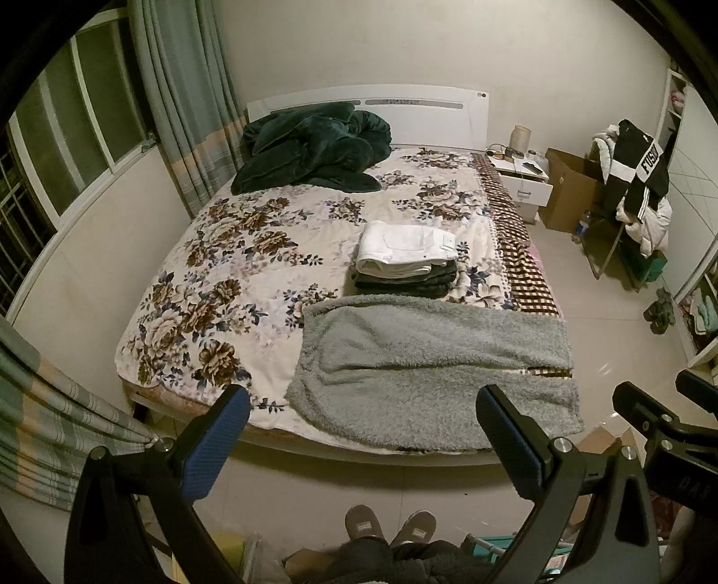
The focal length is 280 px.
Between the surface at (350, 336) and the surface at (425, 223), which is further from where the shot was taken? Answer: surface at (425, 223)
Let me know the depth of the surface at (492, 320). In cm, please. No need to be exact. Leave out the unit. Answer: 81
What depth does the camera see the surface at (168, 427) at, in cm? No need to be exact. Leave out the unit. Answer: 105
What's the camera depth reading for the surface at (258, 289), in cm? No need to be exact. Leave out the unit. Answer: 95
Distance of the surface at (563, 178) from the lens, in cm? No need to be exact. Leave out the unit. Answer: 146
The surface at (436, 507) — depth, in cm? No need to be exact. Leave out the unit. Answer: 85
